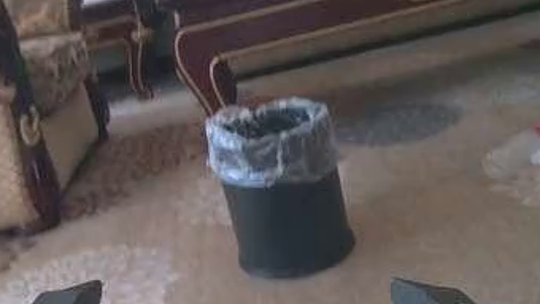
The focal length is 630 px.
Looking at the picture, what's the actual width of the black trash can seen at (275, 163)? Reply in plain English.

Just about 200 mm.

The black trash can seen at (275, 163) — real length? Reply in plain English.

About 342 mm.

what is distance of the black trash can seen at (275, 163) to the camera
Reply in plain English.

Close to 1057 mm.

